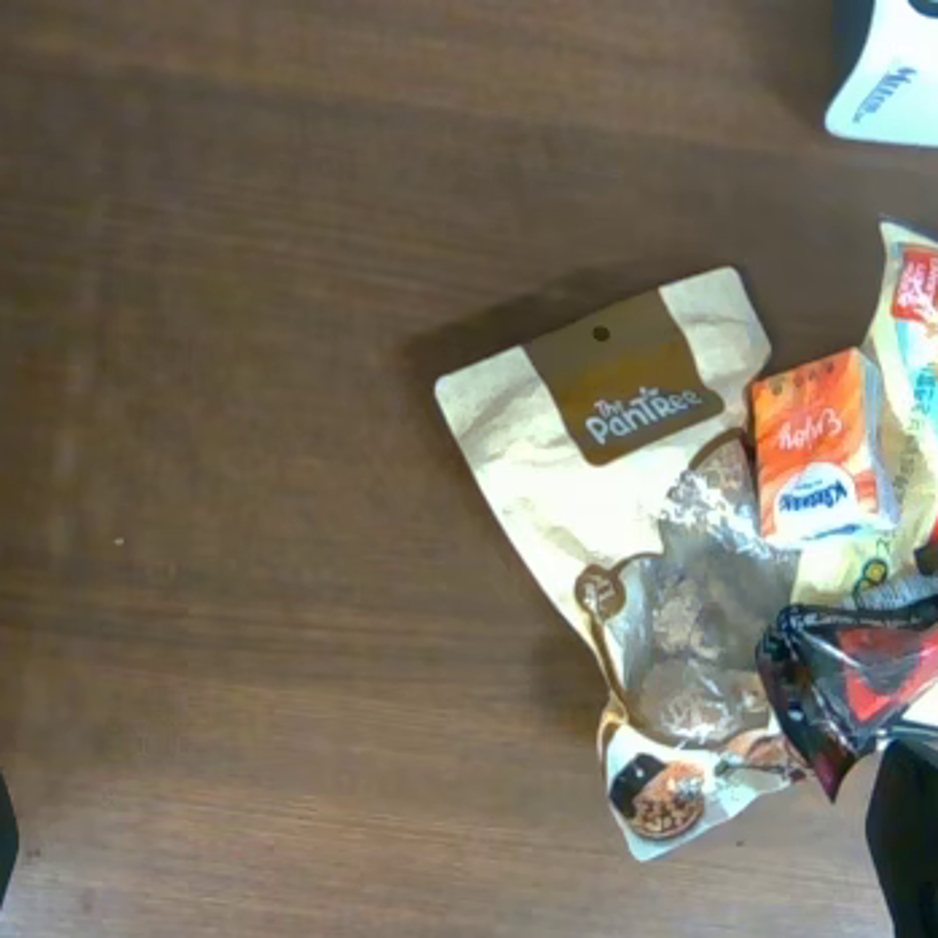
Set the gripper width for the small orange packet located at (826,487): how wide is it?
~4.6cm
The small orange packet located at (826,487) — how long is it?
~7.3cm
